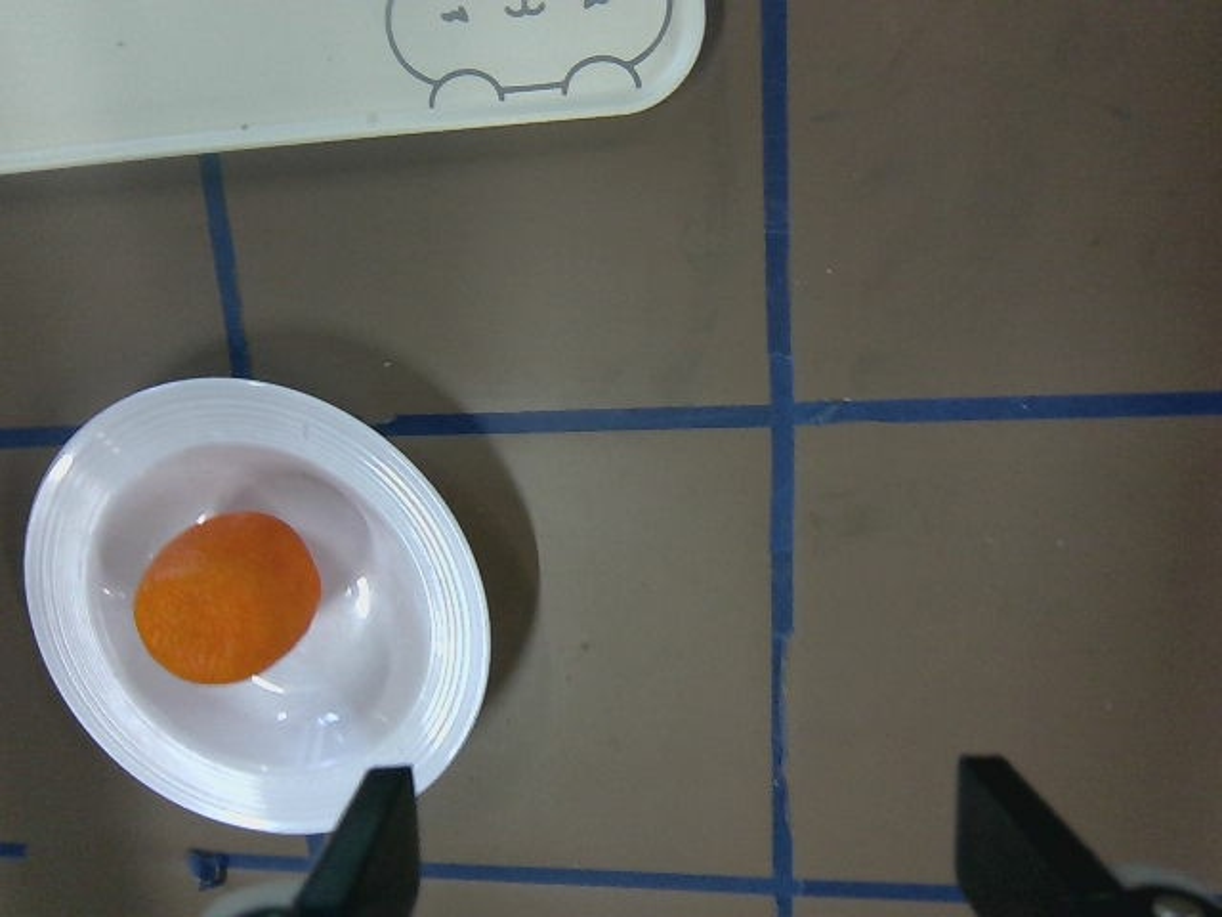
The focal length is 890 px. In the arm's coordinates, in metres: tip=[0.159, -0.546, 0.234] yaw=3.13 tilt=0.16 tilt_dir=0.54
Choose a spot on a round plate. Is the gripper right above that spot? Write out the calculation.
Round plate: pixel (270, 753)
Where the gripper would land: (716, 482)
Gap right in the image: about -0.219 m
Gap up in the image: about -0.138 m
Image right, in the arm's axes = (cos(yaw), sin(yaw)) = (cos(3.13), sin(3.13)) = (-1.000, 0.012)
Image up, in the arm's axes = (-sin(yaw), cos(yaw)) = (-0.012, -1.000)
Move = gap right * image right + gap up * image up = -0.219 * (-1.000, 0.012) + (-0.138) * (-0.012, -1.000) = (0.221, 0.135) m
New position = tip + move = (0.159, -0.546) + (0.221, 0.135) = (0.380, -0.411) m
Length of the move = sqrt(0.221^2 + 0.135^2) = 0.259 m
Lined up (within 0.02 m)? 0.259 >= 0.02, so no
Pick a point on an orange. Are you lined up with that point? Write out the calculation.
Orange: pixel (226, 597)
Where the gripper would land: (716, 482)
Gap right in the image: about -0.199 m
Gap up in the image: about -0.035 m
Image right, in the arm's axes = (cos(yaw), sin(yaw)) = (cos(3.13), sin(3.13)) = (-1.000, 0.012)
Image up, in the arm's axes = (-sin(yaw), cos(yaw)) = (-0.012, -1.000)
Move = gap right * image right + gap up * image up = -0.199 * (-1.000, 0.012) + (-0.035) * (-0.012, -1.000) = (0.199, 0.033) m
New position = tip + move = (0.159, -0.546) + (0.199, 0.033) = (0.358, -0.513) m
Length of the move = sqrt(0.199^2 + 0.033^2) = 0.202 m
Lined up (within 0.02 m)? 0.202 >= 0.02, so no
